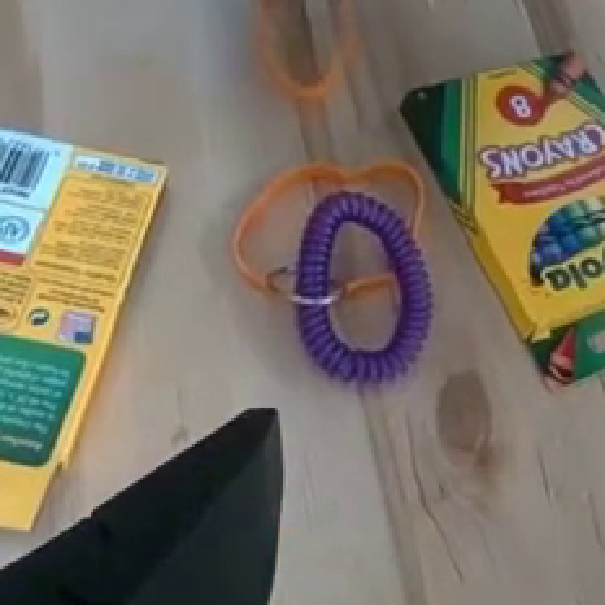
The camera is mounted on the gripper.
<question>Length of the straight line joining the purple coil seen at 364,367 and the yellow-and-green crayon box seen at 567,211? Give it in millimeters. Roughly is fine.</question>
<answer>89mm</answer>
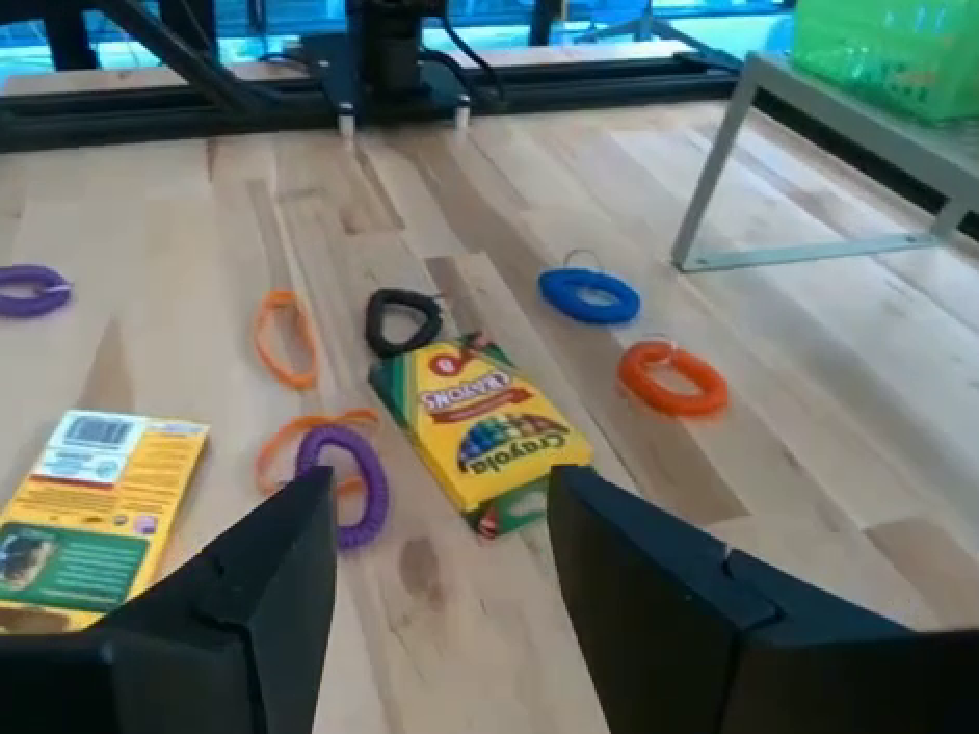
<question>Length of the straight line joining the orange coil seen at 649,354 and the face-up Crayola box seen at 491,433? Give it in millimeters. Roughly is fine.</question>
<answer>114mm</answer>
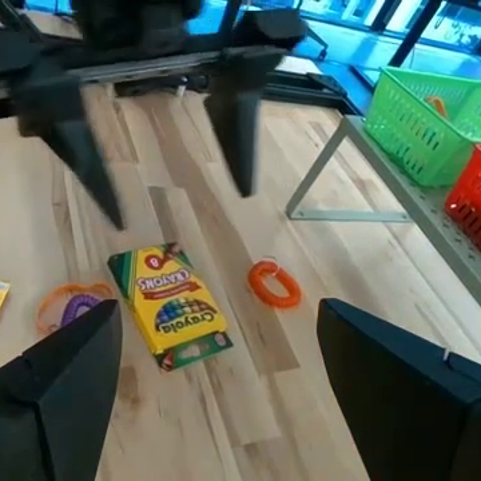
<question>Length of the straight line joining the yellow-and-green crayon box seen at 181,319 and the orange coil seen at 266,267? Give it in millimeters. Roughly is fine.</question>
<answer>120mm</answer>
